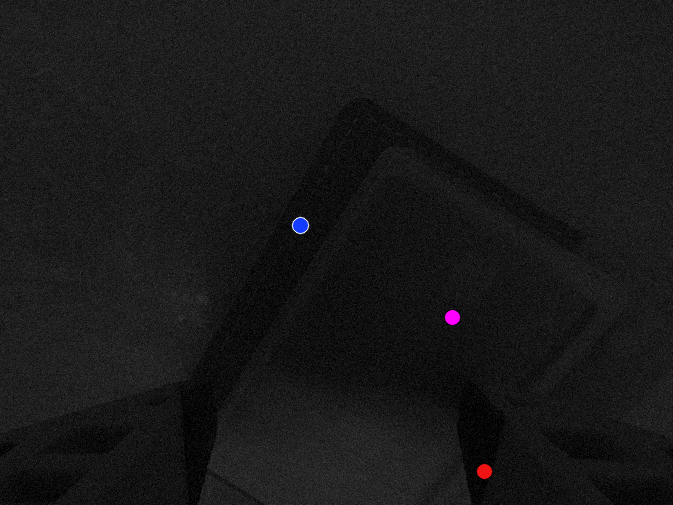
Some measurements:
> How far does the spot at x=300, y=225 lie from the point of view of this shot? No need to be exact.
~0.09 meters.
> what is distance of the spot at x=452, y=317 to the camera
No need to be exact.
~0.09 meters.
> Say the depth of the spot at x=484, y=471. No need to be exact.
~0.08 meters.
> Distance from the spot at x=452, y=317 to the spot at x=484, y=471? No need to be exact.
~0.03 meters.
